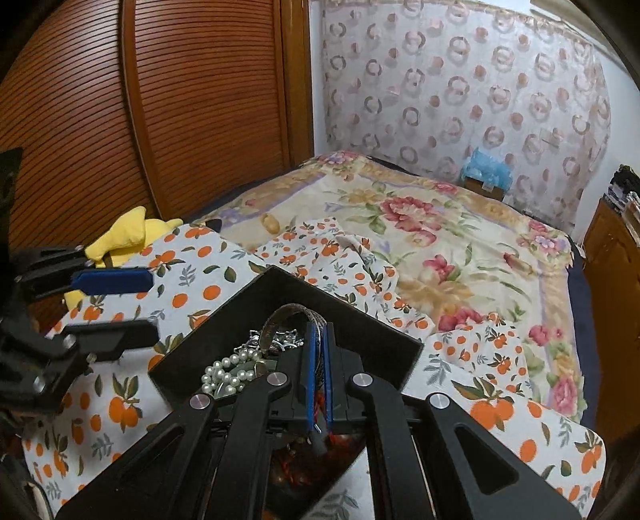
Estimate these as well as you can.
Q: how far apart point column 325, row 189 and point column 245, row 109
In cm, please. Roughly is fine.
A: Somewhere around 51 centimetres.
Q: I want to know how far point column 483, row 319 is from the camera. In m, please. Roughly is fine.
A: Looks like 0.50 metres.
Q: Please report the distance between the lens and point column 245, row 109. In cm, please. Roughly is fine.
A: Maybe 86 centimetres.
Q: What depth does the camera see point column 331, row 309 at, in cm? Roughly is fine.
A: Depth: 17 centimetres.
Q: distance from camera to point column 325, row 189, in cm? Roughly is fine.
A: 100 centimetres.
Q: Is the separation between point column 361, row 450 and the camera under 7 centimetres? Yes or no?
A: No
